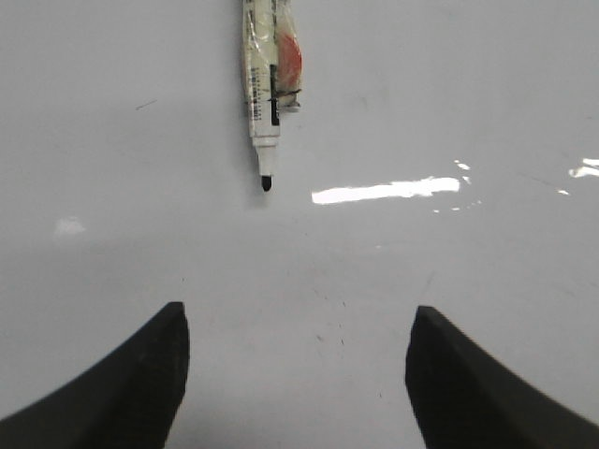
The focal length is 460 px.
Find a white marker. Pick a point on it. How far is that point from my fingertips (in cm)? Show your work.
Where the fingertips would meet: at (298, 336), depth ≈ 11.6 cm
White marker: at (260, 50), depth ≈ 21.0 cm
Ahead = object depth - fingertip depth = 21.0 - 11.6 = 9.4 cm
Right of the fingertips ≈ -1.7 cm
Down from the fingertips ≈ -10.3 cm
Straight-line distance = sqrt(ahead^2 + right^2 + down^2) = sqrt(9.4^2 + (-1.7)^2 + (-10.3)^2) = 14.0 cm
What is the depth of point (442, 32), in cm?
23.1
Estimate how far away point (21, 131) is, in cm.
23.2
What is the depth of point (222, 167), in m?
0.236
